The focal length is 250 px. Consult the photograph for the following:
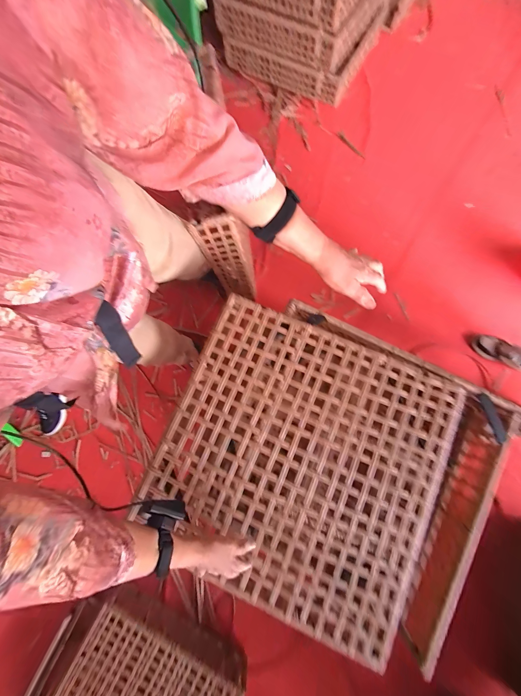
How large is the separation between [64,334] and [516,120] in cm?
227.8

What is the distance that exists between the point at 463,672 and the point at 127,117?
2276mm

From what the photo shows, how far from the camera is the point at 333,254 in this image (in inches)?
14.91

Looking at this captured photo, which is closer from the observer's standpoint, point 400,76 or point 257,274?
point 257,274

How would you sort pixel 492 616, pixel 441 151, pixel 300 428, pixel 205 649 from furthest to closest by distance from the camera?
pixel 441 151, pixel 205 649, pixel 492 616, pixel 300 428

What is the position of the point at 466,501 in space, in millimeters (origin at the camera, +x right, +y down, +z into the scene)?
(528, 392, 640)

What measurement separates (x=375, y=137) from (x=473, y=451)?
1868mm

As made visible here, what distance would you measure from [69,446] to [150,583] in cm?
77.9

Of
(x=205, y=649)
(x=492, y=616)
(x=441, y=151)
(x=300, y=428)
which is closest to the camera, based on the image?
(x=300, y=428)

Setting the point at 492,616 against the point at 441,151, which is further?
the point at 441,151

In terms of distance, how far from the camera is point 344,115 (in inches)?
60.12

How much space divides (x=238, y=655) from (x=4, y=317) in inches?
68.05

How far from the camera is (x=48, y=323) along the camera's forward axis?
0.723 feet

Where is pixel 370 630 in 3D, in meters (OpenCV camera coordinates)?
(0.230, 0.589, 0.522)

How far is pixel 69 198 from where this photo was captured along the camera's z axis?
212 mm

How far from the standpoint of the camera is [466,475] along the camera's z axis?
671 mm

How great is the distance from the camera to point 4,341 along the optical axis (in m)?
0.19

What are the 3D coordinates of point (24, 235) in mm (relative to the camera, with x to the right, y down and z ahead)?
(-167, -80, 177)

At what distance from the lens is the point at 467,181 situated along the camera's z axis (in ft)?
4.48

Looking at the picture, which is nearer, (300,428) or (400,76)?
(300,428)

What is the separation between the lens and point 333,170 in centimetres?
146.0

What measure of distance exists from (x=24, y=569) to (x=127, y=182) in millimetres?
647

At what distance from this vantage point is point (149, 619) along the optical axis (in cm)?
111.9
